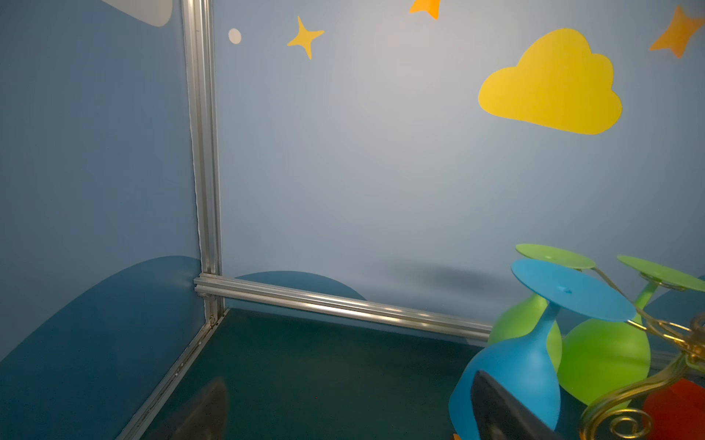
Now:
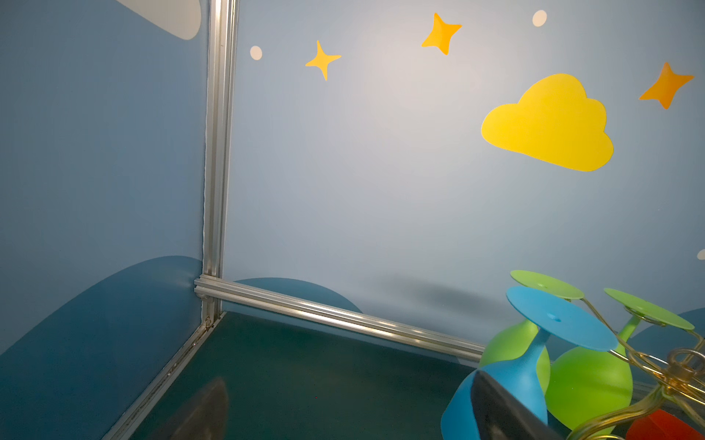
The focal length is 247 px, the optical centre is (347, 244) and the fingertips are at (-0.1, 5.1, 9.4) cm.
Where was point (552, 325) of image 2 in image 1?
[563, 298]
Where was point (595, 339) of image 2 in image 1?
[609, 309]
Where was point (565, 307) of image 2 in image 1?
[575, 278]
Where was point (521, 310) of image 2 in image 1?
[529, 285]
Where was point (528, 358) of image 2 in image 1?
[537, 334]
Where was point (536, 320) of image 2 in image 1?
[545, 294]
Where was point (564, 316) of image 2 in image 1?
[575, 288]
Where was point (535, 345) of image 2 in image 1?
[545, 320]
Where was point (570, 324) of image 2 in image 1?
[582, 295]
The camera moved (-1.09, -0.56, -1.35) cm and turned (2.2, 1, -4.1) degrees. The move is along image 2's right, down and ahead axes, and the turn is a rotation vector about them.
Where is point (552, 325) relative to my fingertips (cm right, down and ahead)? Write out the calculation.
In image 1: (563, 298)
Lens distortion: small
With the camera's turn undone = (563, 298) rotated by (-2.2, -1, 4.1) degrees = (553, 322)
Parallax in y = 322 - 325 = -3 px, too small to triangulate
Depth by eye ≈ 19.0 cm
Right of the camera ≈ 15.8 cm
Down from the camera ≈ 5.8 cm
From the fingertips = (right, down, depth) - fingertips = (15.8, 5.8, 19.0) - (-0.1, 5.1, 9.4) = (15.9, 0.7, 9.6) cm
If I closed now, would that point be between the fingertips? no
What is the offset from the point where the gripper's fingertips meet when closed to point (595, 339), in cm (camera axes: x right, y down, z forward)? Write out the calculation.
In image 1: (609, 309)
Lens distortion: small
With the camera's turn undone = (609, 309) rotated by (-2.2, -1, 4.1) degrees = (598, 336)
Parallax in x = 598 - 595 = 3 px, too small to triangulate
Depth by eye ≈ 18.6 cm
Right of the camera ≈ 18.7 cm
Down from the camera ≈ 6.6 cm
From the fingertips = (right, down, depth) - fingertips = (18.7, 6.6, 18.6) - (-0.1, 5.1, 9.4) = (18.8, 1.5, 9.2) cm
If I closed now, would that point be between the fingertips? no
